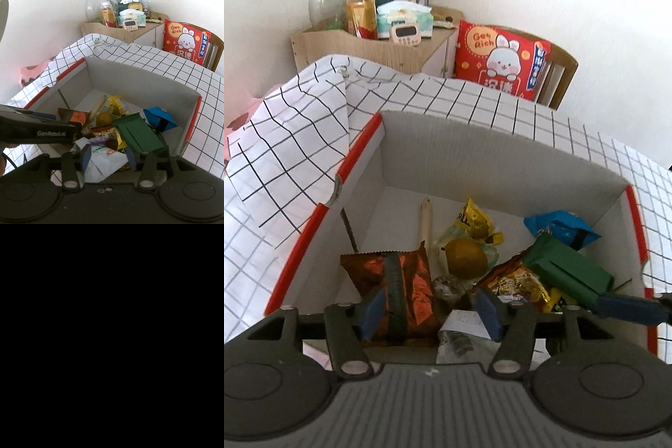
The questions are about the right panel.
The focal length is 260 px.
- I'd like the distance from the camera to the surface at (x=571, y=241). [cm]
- Its depth is about 25.3 cm.
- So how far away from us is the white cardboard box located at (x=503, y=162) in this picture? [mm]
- Somewhere near 264 mm.
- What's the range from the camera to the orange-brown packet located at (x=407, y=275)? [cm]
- It's about 21.6 cm away.
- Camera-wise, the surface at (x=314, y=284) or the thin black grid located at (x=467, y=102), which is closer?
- The surface at (x=314, y=284) is nearer the lens.
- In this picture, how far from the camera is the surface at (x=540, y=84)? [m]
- Close to 0.908 m.
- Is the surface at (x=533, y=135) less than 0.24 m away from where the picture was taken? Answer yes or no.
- no
